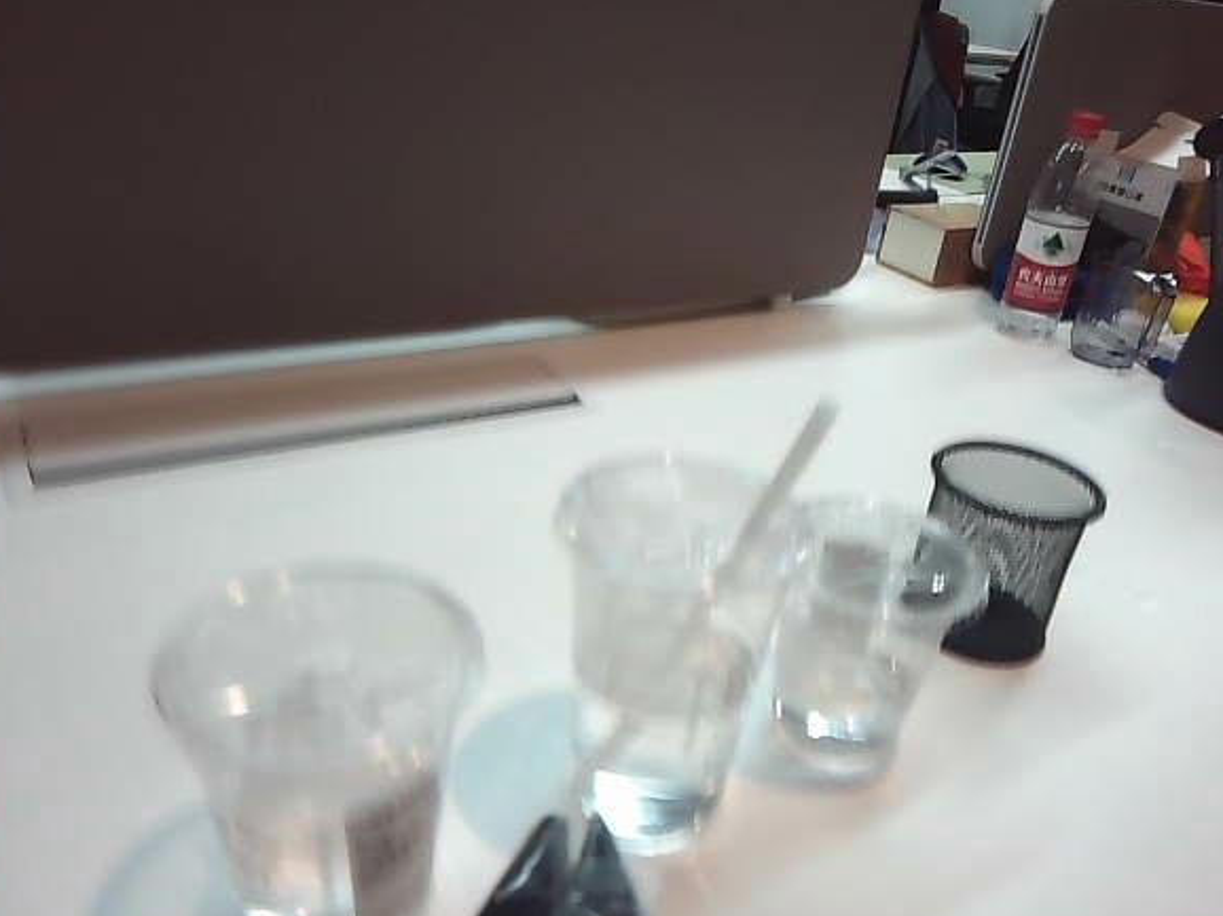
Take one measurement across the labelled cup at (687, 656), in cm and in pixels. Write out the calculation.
Actual size ≈ 15.6 cm
Edge pixels: (669, 452), (703, 825)
Apparent size = sqrt((703 - 669)^2 + (825 - 452)^2) = 375 px
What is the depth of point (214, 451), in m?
0.635
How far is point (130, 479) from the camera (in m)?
0.594
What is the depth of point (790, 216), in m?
0.965
